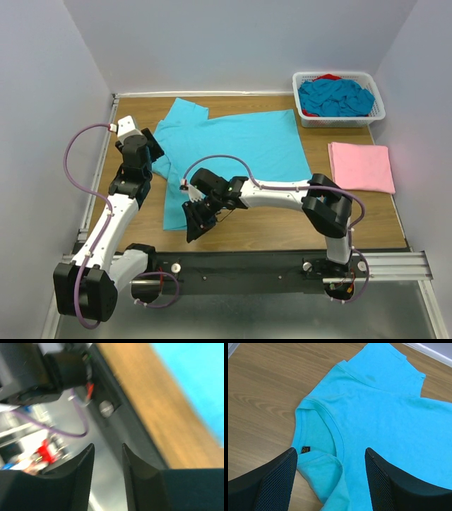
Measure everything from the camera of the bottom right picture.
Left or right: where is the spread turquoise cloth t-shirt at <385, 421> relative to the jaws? right
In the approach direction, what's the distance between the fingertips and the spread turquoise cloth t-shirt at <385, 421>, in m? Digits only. 0.188
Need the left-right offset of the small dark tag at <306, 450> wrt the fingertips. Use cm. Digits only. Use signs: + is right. -5.0
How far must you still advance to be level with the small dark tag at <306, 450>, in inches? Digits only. 4.3
